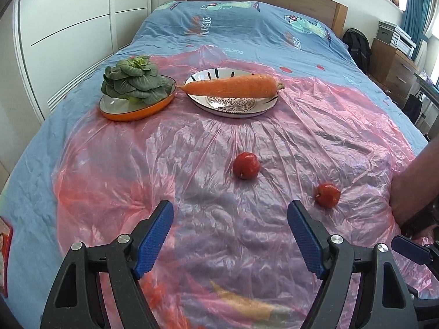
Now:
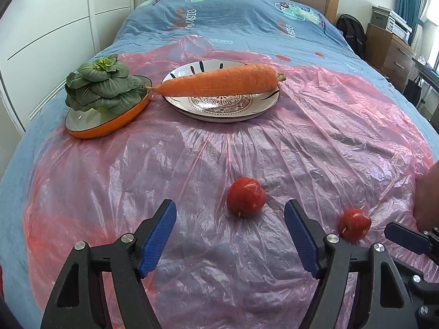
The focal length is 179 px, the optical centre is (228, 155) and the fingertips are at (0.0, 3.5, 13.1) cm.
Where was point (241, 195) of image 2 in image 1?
[243, 163]
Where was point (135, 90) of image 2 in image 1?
[163, 87]
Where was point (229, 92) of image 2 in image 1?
[238, 95]
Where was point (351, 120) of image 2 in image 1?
[336, 123]
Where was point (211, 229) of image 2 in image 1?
[221, 184]
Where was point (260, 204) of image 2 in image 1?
[256, 170]
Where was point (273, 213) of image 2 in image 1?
[265, 179]
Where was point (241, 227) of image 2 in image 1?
[242, 184]
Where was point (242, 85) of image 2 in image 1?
[249, 90]
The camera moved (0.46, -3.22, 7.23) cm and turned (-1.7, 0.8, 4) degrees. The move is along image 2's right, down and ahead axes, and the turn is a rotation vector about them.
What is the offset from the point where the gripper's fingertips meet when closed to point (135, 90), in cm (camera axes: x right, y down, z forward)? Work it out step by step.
In image 1: (163, 87)
Lens distortion: too large to triangulate
Estimated depth ≈ 24.9 cm
Right of the camera ≈ -15.1 cm
Down from the camera ≈ -10.5 cm
Offset = (right, down, depth) − fingertips = (-15.1, -10.5, 24.9) − (0.0, 3.5, 13.1) = (-15.1, -14.0, 11.8) cm
Between the fingers? no
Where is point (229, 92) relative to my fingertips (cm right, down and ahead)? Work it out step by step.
In image 1: (238, 95)
Lens distortion: small
Corrected for the turn = (238, 95) rotated by (1.7, -0.8, -4) degrees = (231, 89)
Disparity in y = 89 − 92 = -3 px, too small to triangulate
Estimated depth ≈ 24.6 cm
Right of the camera ≈ 0.1 cm
Down from the camera ≈ -9.0 cm
Offset = (right, down, depth) − fingertips = (0.1, -9.0, 24.6) − (0.0, 3.5, 13.1) = (0.1, -12.5, 11.5) cm
Between the fingers? no
